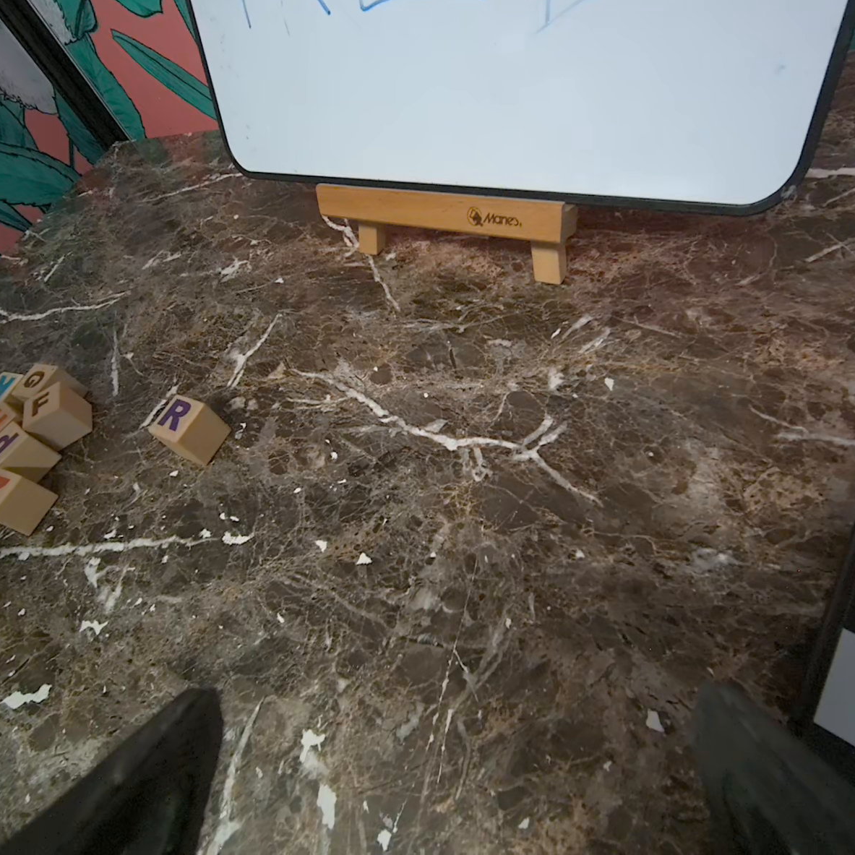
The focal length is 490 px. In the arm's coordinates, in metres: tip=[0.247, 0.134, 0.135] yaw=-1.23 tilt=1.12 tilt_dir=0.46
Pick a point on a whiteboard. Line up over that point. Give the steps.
Whiteboard: at (650, 97)
Where the gripper would land: (530, 770)
Offset right in the image ≈ 0.099 m
Offset up in the image ≈ 0.263 m
Image right, in the arm's axes = (cos(yaw), sin(yaw)) = (cos(-1.23), sin(-1.23)) = (0.334, -0.942)
Image up, in the arm's axes = (-sin(yaw), cos(yaw)) = (0.942, 0.334)
Move = offset right * image right + offset up * image up = 0.099 * (0.334, -0.942) + 0.263 * (0.942, 0.334) = (0.281, -0.005) m
Target = tip + move = (0.247, 0.134) + (0.281, -0.005) = (0.528, 0.129) m
Length of the move = sqrt(0.281^2 + (-0.005)^2) = 0.281 m
Lined up before the move (within 0.02 m)? 0.281 >= 0.02, so no
